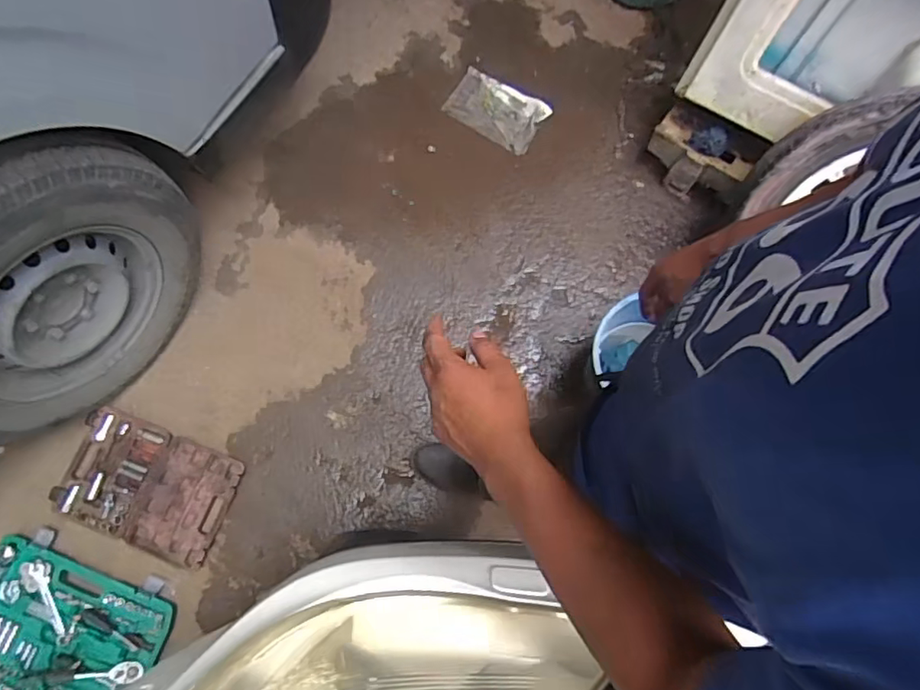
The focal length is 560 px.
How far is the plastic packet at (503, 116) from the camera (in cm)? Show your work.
Edge pixels: (457, 84), (536, 133)
Actual size ≈ 27.2 cm
Apparent size = √((536 - 457)² + (133 - 84)²) = 93 px
Depth = focal length × actual size / apparent size = 560 × 27.2 / 93 = 163.8 cm
